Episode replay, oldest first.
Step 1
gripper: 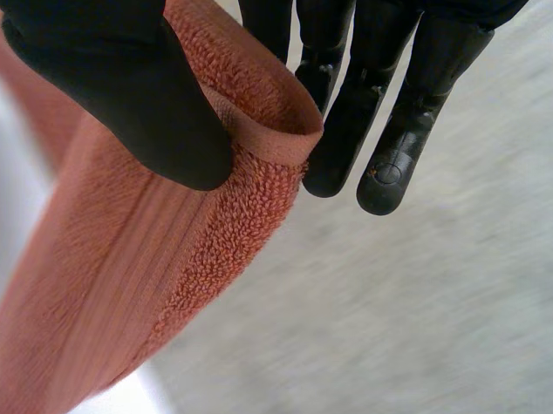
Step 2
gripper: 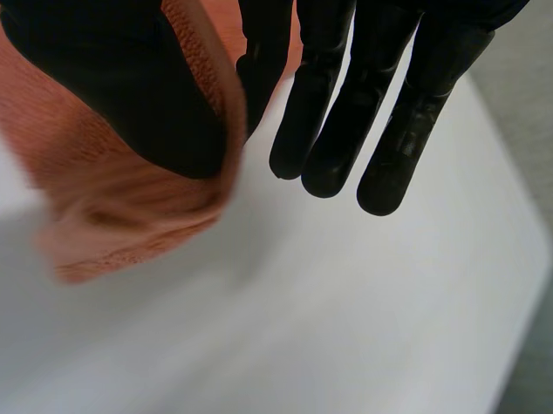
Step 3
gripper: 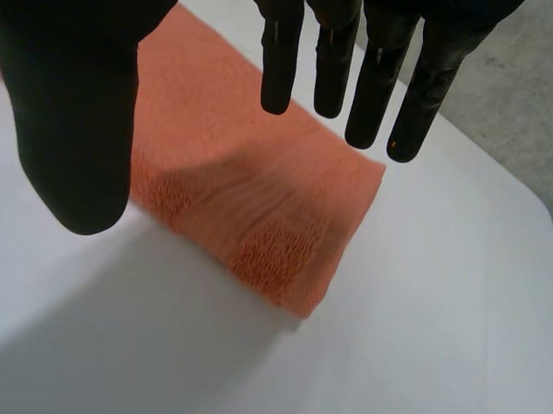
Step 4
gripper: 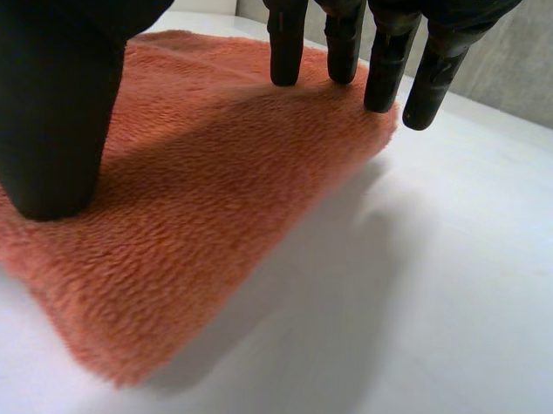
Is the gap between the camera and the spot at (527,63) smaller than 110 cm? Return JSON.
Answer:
{"estimate": true}
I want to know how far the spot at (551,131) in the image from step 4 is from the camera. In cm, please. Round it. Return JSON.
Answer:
{"estimate_cm": 50}
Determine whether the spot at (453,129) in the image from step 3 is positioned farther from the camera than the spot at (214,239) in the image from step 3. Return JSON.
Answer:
{"estimate": true}
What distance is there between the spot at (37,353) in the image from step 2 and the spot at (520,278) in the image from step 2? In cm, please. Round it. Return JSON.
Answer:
{"estimate_cm": 57}
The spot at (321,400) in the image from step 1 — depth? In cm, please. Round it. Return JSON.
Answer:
{"estimate_cm": 55}
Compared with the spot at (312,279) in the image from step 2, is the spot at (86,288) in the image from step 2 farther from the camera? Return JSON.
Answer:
{"estimate": false}
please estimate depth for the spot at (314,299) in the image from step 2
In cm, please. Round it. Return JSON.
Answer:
{"estimate_cm": 27}
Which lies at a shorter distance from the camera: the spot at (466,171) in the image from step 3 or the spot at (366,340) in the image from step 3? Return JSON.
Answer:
{"estimate": "spot at (366,340) in the image from step 3"}
